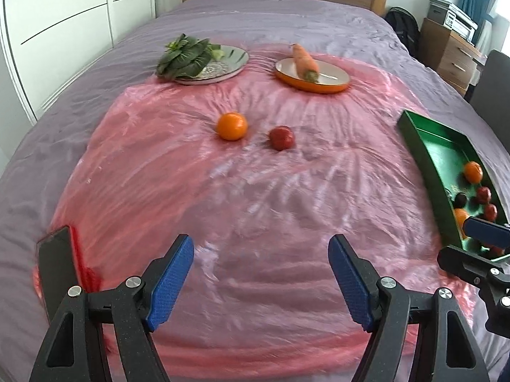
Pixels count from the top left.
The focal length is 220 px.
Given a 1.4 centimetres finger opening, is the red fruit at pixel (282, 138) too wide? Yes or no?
Yes.
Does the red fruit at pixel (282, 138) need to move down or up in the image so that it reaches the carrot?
Up.
